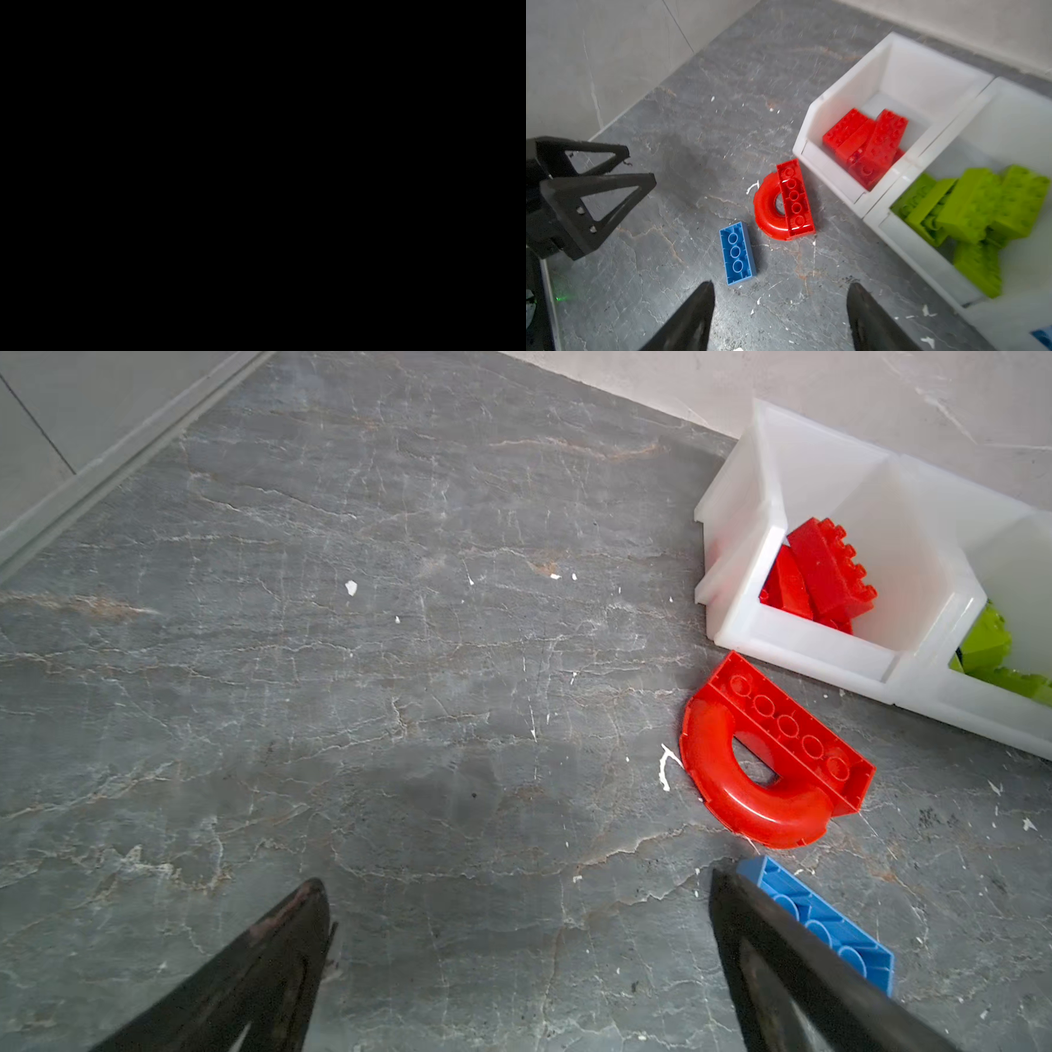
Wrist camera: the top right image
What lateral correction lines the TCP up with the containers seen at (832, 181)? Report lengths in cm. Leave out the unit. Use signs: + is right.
6.4
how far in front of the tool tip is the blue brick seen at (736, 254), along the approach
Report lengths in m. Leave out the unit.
0.123
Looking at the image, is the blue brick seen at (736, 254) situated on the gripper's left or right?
left
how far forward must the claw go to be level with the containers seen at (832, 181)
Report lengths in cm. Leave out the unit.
14.9
